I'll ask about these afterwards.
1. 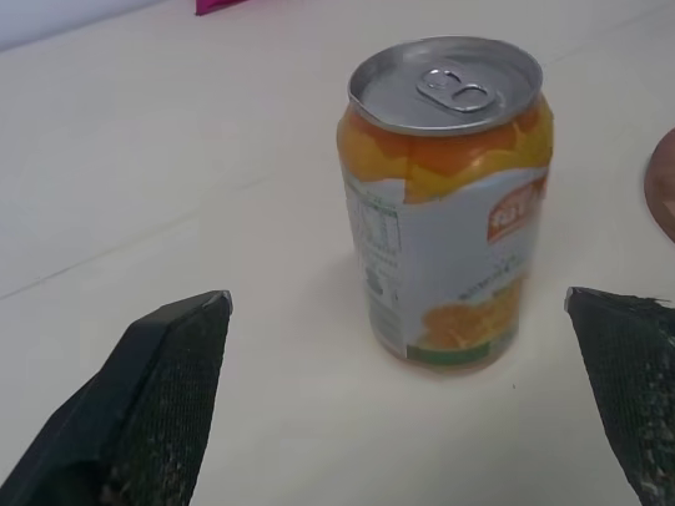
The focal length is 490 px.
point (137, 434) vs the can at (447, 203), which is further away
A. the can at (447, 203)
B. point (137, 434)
A
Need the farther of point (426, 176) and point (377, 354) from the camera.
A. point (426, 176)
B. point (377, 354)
B
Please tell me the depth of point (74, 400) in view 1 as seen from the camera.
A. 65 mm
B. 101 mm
A
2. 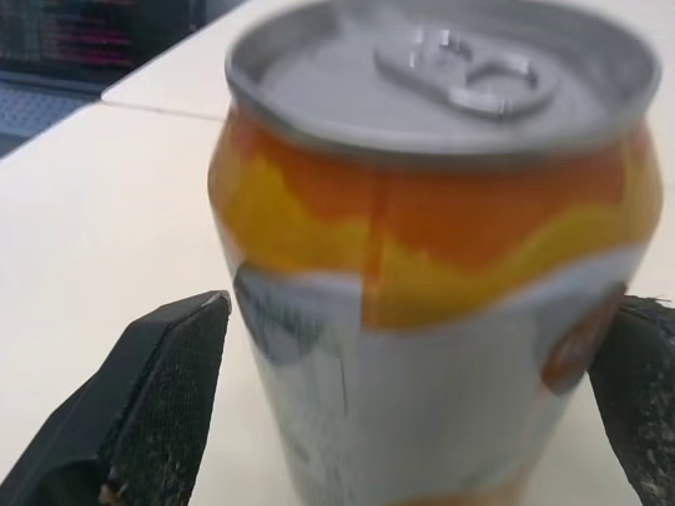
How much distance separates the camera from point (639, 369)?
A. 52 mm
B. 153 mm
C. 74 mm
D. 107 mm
C
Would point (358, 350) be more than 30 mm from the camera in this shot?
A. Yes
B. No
A
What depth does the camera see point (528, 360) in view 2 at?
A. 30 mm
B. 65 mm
B
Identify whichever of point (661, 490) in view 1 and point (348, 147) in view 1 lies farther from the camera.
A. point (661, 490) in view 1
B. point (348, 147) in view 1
B
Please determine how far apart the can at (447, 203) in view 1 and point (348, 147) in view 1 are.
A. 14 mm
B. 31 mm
B
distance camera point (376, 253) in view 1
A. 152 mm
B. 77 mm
A
